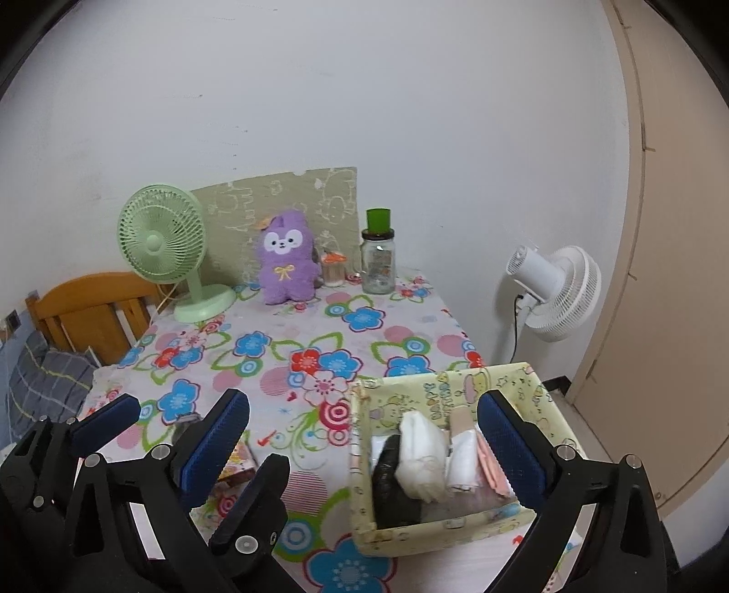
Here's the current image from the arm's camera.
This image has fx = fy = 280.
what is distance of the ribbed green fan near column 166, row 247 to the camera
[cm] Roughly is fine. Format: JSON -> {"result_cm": 44}
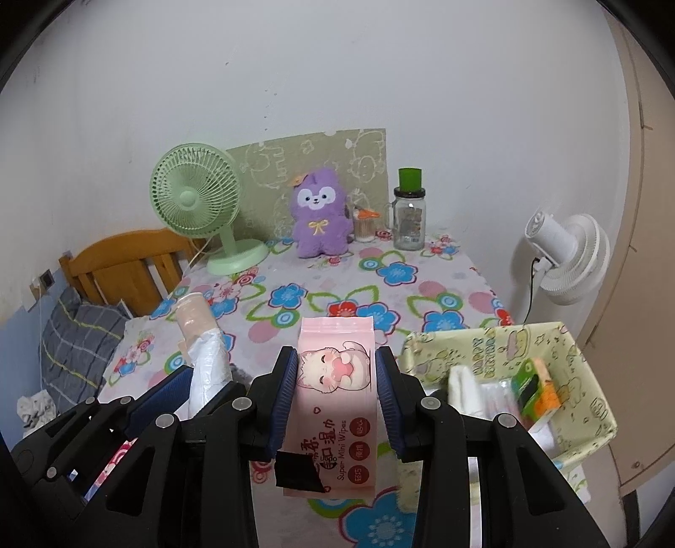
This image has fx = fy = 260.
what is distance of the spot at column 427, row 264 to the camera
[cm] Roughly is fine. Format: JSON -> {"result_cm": 54}
